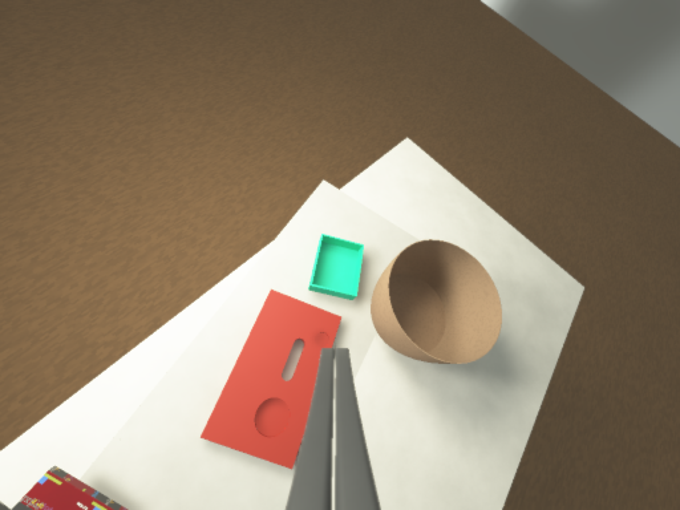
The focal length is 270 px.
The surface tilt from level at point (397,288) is 0°.
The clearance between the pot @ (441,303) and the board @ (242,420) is 0.05 m.
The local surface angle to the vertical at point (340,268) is 90°.
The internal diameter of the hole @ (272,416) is 0.05 m.
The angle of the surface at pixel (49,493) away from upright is 79°.
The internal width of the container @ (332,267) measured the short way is 0.07 m.
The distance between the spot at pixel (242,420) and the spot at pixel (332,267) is 0.26 m.
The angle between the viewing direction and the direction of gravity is 27°.
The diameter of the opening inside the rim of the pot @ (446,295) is 0.17 m.
